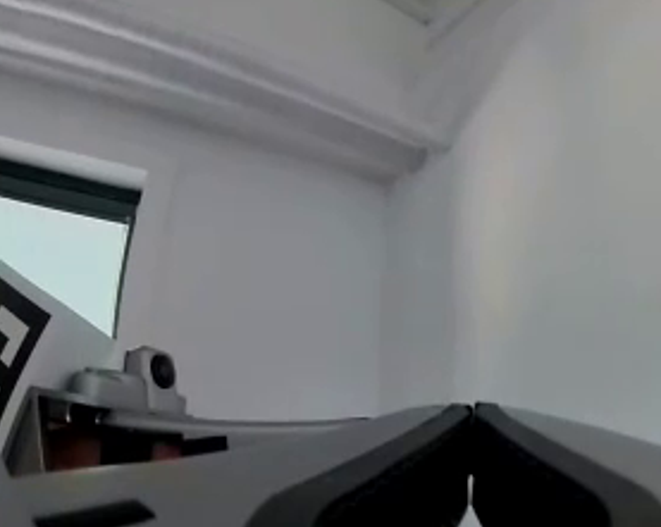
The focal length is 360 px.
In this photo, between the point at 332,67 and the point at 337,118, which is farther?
the point at 332,67

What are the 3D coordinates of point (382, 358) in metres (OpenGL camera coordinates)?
(0.218, -0.428, -1.617)

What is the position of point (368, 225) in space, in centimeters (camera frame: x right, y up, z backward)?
(17.2, 17.8, -171.4)

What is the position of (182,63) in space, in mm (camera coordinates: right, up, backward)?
(-515, 615, -1128)

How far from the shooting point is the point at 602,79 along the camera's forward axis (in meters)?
0.699

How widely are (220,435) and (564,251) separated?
0.919 metres

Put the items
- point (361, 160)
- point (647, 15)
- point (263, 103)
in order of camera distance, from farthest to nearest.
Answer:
1. point (361, 160)
2. point (263, 103)
3. point (647, 15)

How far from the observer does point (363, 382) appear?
5.257 feet

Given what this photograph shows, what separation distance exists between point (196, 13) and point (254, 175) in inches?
31.80

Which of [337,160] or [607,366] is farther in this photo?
[337,160]

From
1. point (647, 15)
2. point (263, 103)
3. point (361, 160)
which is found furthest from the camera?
point (361, 160)

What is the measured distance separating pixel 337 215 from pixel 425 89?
29.48 inches

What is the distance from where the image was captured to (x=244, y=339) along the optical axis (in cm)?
146.0

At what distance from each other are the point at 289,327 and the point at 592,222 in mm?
1187

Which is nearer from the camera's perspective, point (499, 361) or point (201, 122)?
point (499, 361)

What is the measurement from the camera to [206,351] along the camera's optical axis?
140.8cm

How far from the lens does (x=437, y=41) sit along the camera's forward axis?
5.400 feet

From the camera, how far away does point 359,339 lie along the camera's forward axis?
1621 mm

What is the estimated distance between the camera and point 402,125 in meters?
1.295

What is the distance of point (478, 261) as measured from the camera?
1.110m

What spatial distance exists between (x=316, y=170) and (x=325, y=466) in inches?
64.59

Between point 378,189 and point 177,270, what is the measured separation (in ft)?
3.086

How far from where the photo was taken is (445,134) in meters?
1.341
